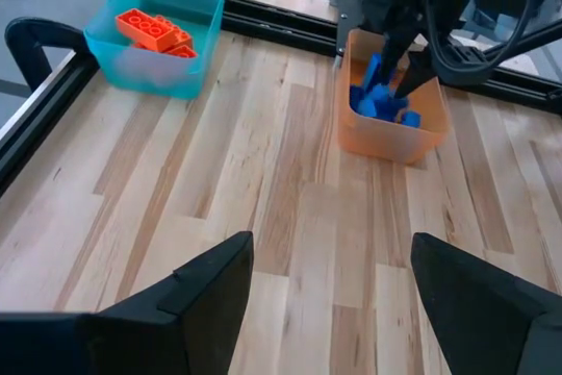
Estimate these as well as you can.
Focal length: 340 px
> If this photo were printed and then turned round through a half circle, which side would the blue block at (413, 116) be on, left or right?
left
> If you read the photo like a line of English text, does the teal tray at (143, 71) come after or before the middle?
before
